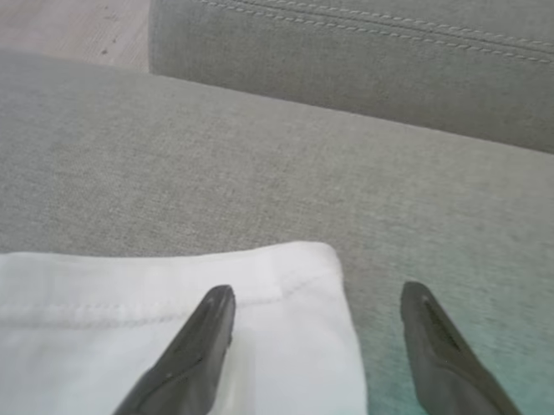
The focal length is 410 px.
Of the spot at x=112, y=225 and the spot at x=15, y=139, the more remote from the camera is the spot at x=15, y=139.
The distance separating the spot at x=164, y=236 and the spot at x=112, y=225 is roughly 1.9 cm.
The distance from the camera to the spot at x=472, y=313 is 11.1 cm.
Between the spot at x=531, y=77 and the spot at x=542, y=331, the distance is 19.5 cm.
